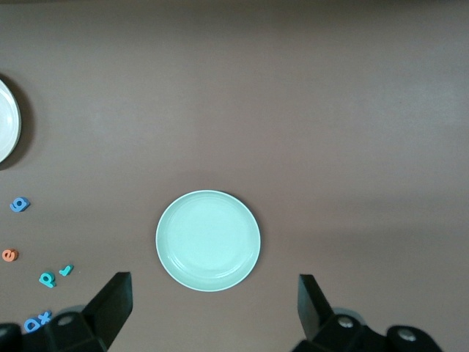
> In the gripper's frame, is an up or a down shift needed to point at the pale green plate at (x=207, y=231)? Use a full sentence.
In the gripper frame, the vertical direction toward the pale green plate at (x=207, y=231) is down.
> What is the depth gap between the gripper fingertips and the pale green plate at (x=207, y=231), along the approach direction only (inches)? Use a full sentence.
Depth-wise, along the approach, the pale green plate lies in front of the fingers by 15.1 in.
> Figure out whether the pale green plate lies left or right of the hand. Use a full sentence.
To reach the pale green plate, the hand has to go left.
